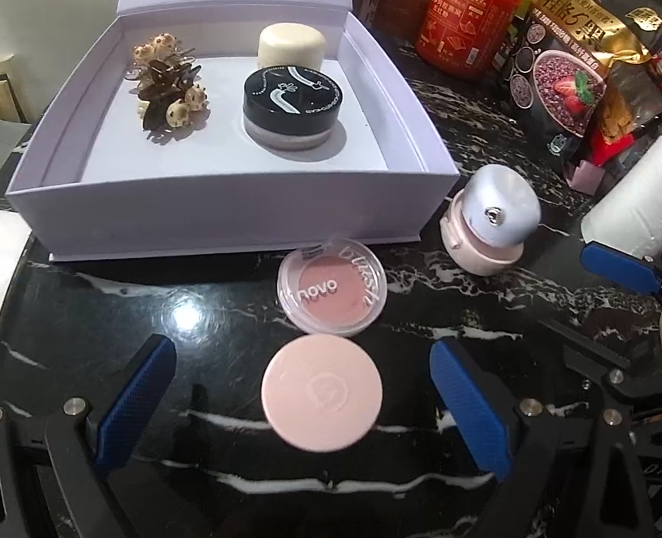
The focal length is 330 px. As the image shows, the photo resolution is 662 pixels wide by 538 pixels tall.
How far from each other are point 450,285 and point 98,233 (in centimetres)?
19.9

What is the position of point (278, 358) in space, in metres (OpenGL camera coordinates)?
(-0.021, -0.037, -0.131)

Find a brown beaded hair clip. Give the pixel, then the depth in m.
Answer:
(168,86), 0.176 m

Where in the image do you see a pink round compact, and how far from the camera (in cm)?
[322,391], 12.6 cm

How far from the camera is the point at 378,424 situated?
0.147 m

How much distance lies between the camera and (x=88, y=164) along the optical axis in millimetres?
171

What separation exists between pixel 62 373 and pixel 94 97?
0.641ft

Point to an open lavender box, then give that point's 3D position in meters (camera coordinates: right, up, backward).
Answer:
[235,198], at (-0.041, 0.030, -0.134)

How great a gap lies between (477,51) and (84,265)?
0.428 m

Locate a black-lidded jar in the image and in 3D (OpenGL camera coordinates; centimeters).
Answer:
[291, 105], at (-2.3, 10.2, -18.5)

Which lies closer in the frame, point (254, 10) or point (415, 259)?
point (415, 259)

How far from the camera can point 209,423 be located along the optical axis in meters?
0.130

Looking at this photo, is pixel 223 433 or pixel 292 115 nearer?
pixel 223 433

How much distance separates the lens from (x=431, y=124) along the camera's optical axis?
16.8 cm

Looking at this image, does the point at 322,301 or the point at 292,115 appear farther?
the point at 292,115

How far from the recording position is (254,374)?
146mm

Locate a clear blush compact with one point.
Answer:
(332, 292)

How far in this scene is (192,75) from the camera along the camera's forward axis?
0.192 metres

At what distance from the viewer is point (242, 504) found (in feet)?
0.381

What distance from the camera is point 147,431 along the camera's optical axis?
0.120 metres

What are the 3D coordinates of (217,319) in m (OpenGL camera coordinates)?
(-0.055, -0.026, -0.154)

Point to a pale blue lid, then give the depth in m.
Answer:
(492, 220), 0.164 m

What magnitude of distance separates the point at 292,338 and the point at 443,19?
37.1cm
